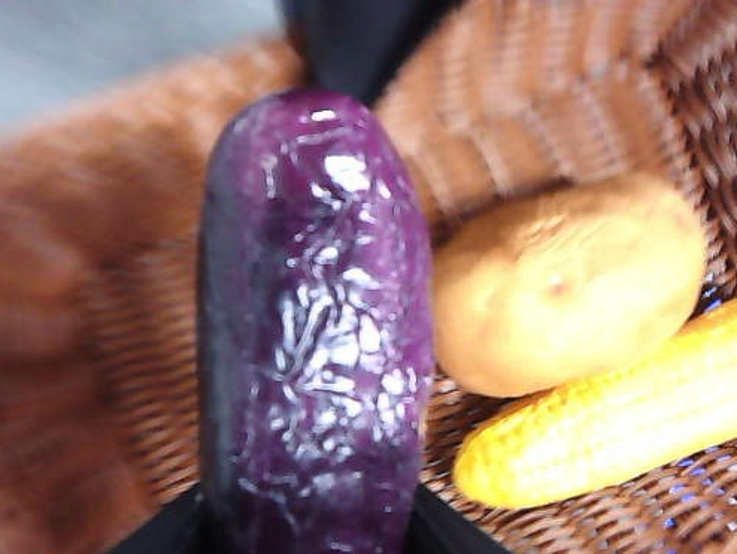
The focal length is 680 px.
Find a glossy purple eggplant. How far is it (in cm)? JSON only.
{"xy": [317, 362], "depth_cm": 9.7}
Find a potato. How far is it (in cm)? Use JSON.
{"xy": [561, 284], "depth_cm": 20.2}
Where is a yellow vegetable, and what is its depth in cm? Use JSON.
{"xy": [582, 436], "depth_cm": 22.3}
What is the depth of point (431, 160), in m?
0.26
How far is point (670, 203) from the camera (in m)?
0.21
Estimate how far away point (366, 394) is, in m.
0.10
